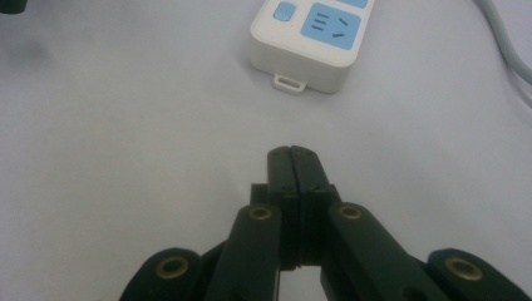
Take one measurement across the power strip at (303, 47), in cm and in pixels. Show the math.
Physical span ~ 6.9 cm
Edges: (251, 47), (359, 47)
Span in the image = 359 - 251 = 108 px
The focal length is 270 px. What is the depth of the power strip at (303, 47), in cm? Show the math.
Depth = focal length * physical span / span in the image = 270 * 6.9 / 108 = 17.2 cm
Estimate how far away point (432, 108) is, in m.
0.195
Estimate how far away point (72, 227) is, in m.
0.145
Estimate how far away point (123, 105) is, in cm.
17.8
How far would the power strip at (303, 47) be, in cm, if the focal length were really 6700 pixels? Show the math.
Depth = focal length * physical span / span in the image = 6700 * 6.9 / 108 = 428.1 cm
